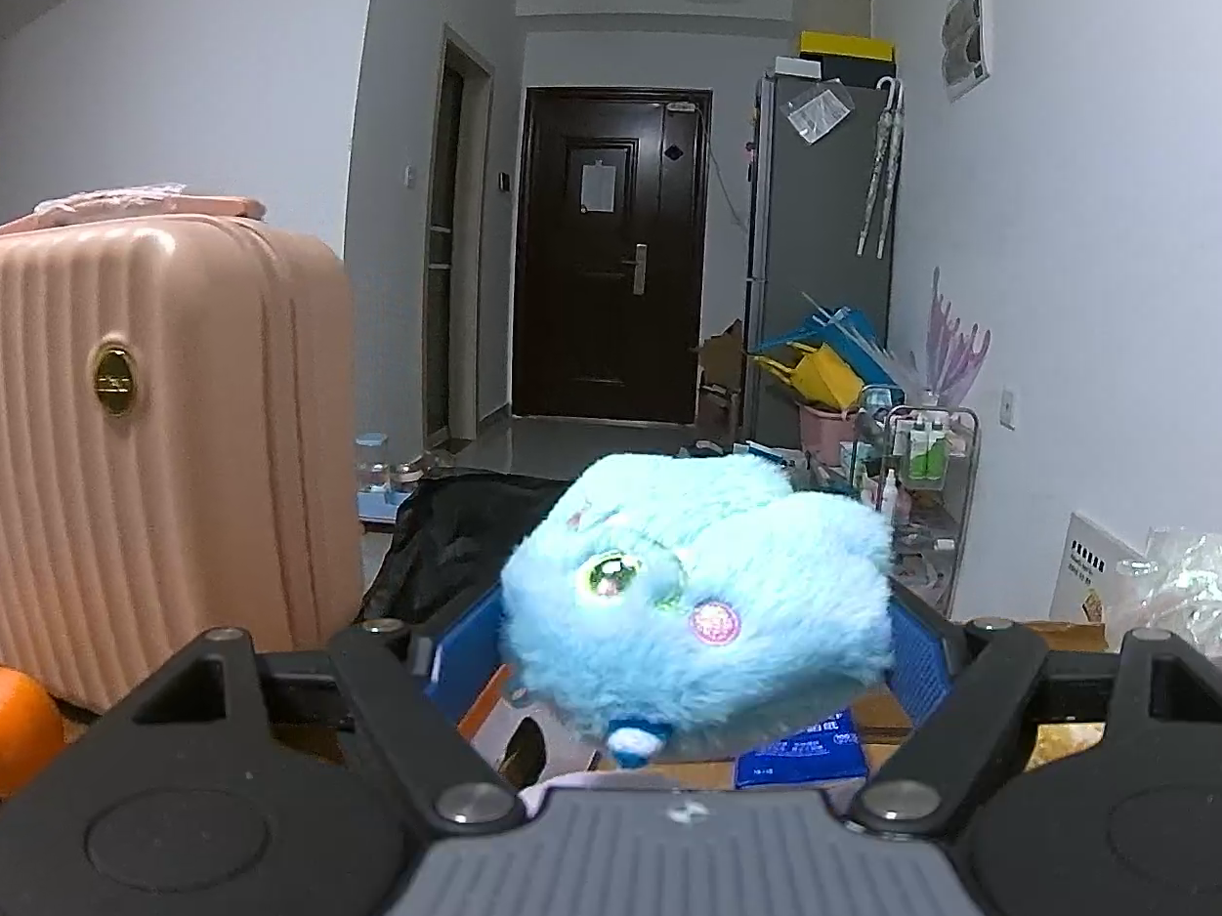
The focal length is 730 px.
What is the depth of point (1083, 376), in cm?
125.9
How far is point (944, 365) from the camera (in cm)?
209.2
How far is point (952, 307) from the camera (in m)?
2.045
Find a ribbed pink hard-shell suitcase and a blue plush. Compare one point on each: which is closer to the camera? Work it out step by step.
Ribbed pink hard-shell suitcase: pixel (133, 399), depth ≈ 21.2 cm
Blue plush: pixel (692, 606), depth ≈ 12.8 cm
Compare the depths: 12.8 < 21.2
Closer: blue plush
